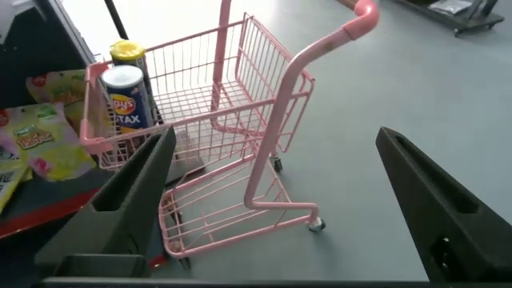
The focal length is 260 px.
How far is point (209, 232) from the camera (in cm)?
110.4
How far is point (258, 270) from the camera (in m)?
1.036
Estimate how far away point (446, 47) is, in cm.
213.1
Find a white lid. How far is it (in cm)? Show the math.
Pixel: (122, 76)
Opposite edges: (103, 79), (142, 73)
Size in the image = √((142 − 103)² + (79 − 73)²) = 39 px
True size ≈ 6.7 cm
Depth = focal length × true size / size in the image = 260 × 6.7 / 39 = 44.7 cm
